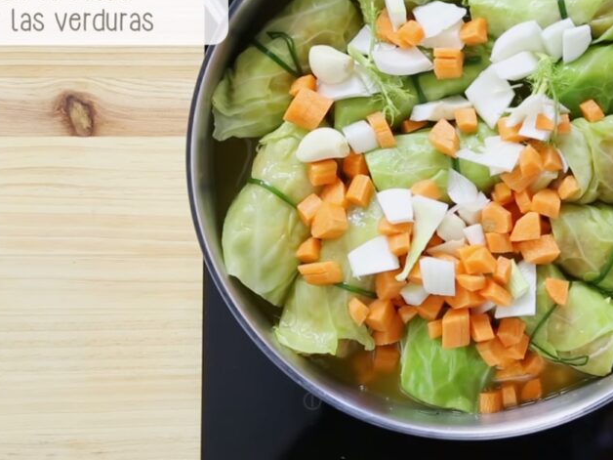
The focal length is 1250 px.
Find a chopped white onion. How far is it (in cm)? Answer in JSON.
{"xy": [401, 61], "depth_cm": 63.0}
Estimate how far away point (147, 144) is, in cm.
67.3
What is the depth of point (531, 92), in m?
0.64
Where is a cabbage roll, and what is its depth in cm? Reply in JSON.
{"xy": [567, 1], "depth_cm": 64.3}
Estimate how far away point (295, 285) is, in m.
0.65
